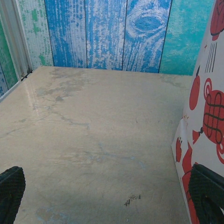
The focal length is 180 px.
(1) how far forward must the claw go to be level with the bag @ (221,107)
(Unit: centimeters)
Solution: 3 cm.
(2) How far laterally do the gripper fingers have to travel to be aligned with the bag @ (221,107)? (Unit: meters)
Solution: Right: 0.07 m.
